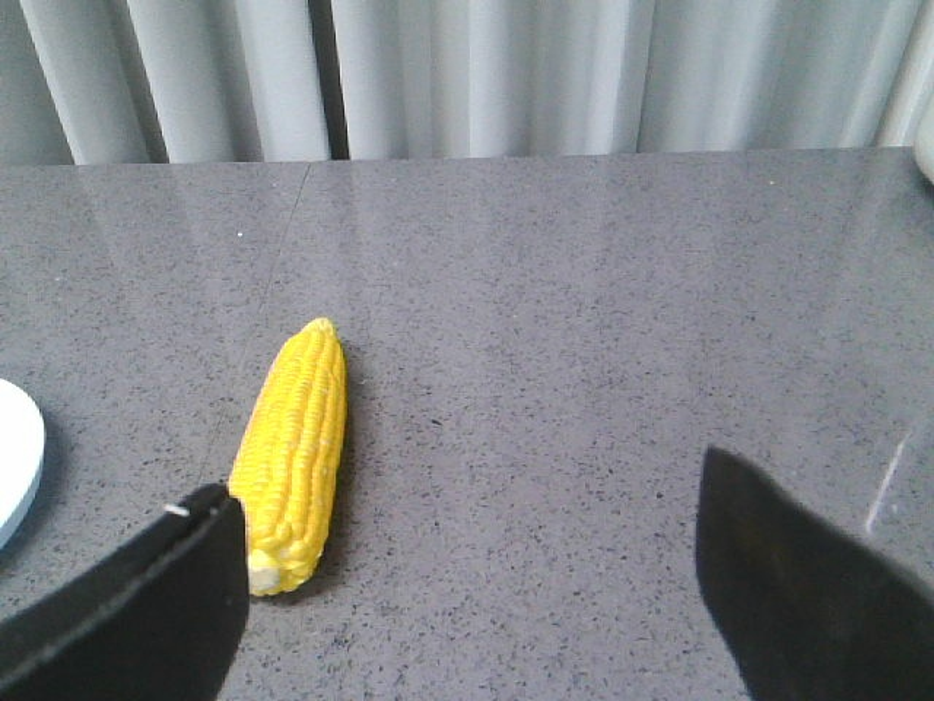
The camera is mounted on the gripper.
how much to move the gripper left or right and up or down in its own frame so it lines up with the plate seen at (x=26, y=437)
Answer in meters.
It's 0.231 m to the left and 0.112 m down.
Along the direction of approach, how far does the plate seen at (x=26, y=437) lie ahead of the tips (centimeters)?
About 23.4 cm along the axis.
